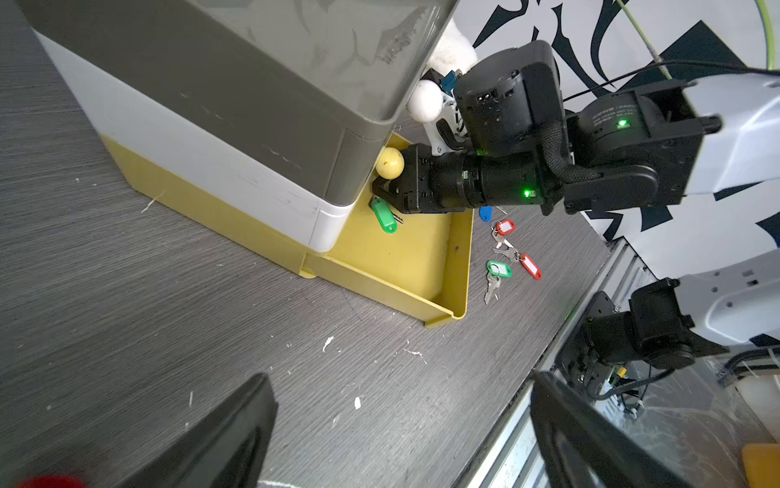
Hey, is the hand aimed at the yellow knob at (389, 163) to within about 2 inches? Yes.
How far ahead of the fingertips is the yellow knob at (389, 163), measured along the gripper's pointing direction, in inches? 8.0 inches more.
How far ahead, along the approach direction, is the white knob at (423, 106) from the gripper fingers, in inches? Roughly 7.3 inches ahead of the tips.
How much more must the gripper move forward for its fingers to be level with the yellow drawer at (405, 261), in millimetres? The yellow drawer at (405, 261): 243 millimetres.
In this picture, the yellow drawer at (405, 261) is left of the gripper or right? right
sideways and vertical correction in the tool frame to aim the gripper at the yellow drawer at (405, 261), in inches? You'd move 0.4 inches right and 4.1 inches down.
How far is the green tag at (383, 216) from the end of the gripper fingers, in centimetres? That's about 27.3 centimetres.
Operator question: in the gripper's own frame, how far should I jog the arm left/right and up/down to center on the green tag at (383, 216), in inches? Shift 0.7 inches left and 2.1 inches down.
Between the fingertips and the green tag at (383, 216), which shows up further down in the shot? The fingertips are further down in the shot.
